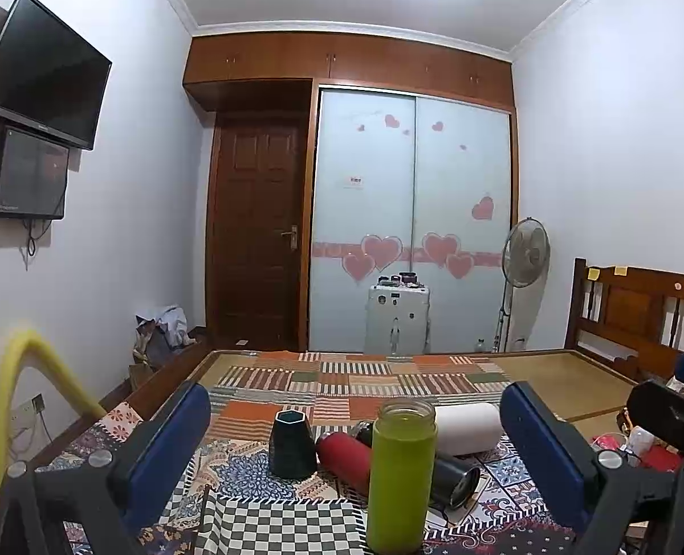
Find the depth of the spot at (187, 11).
176.5 centimetres
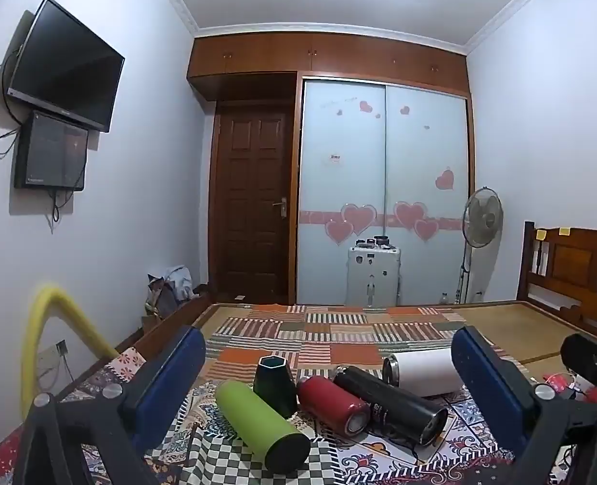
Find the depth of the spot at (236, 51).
215.9 centimetres
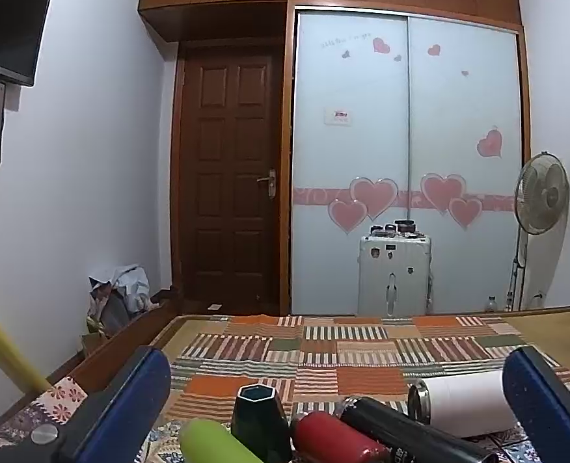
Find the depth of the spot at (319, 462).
37.0 centimetres
